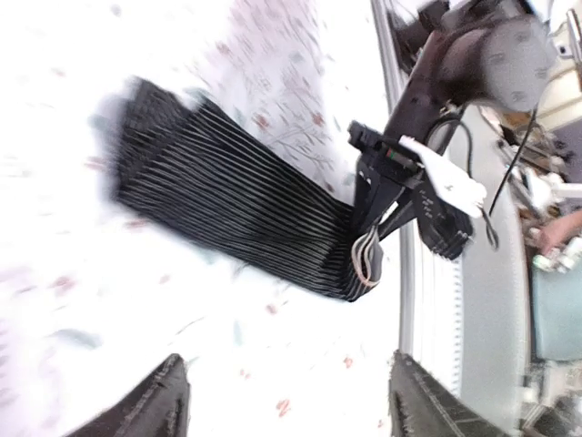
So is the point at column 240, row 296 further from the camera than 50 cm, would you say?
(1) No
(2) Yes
1
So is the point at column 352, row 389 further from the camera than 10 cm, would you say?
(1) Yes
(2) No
1
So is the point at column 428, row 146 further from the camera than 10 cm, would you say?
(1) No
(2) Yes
2
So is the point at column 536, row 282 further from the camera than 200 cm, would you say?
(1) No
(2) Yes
1
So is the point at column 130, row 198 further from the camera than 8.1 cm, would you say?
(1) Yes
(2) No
1
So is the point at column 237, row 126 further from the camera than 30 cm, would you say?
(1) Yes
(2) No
2
